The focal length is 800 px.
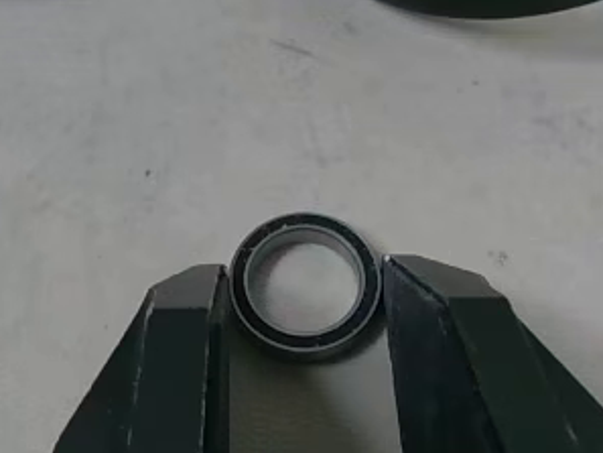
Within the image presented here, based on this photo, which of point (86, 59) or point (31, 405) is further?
point (86, 59)

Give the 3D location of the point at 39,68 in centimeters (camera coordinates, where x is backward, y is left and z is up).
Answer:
(-12.4, 4.2, 2.6)

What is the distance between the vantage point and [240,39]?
4.89 inches

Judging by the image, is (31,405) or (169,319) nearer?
(169,319)

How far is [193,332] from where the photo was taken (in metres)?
0.076

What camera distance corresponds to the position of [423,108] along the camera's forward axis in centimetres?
11.6

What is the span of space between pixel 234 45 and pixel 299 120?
1.8cm

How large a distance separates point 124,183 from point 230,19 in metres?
0.033

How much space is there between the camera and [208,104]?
0.119 metres

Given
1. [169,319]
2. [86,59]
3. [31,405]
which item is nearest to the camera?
[169,319]

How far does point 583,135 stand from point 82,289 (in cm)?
7.2

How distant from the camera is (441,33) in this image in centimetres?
12.2

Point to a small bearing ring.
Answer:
(305, 283)

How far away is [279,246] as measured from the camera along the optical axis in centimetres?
10.7

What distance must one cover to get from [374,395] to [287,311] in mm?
15

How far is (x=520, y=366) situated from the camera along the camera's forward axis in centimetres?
7.4

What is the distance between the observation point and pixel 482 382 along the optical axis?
2.83 inches

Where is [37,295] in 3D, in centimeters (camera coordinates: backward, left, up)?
(-10.6, 3.6, -0.9)
